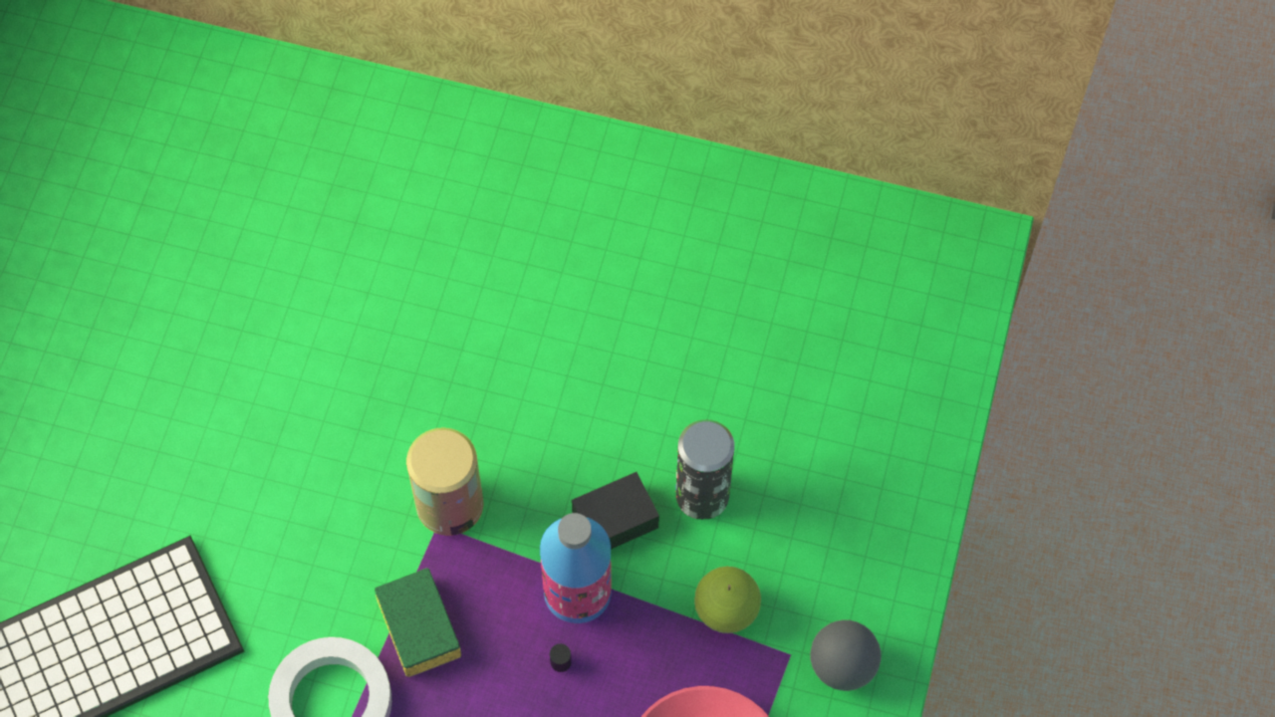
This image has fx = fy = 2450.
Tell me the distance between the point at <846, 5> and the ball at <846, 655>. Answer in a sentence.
From the point at <846, 5> to the ball at <846, 655> it is 0.61 m.
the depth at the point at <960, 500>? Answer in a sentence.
From the viewpoint of this photo, the point at <960, 500> is 2.42 m away.
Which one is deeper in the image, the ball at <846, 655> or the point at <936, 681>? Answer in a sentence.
Of the pair the point at <936, 681> and the ball at <846, 655>, the one farther out is the point at <936, 681>.
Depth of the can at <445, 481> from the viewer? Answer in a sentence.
The range from the camera to the can at <445, 481> is 2.29 m.
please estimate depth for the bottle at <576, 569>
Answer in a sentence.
The depth of the bottle at <576, 569> is 2.24 m.
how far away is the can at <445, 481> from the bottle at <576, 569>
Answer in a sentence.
The distance separating the bottle at <576, 569> and the can at <445, 481> is roughly 0.15 m.
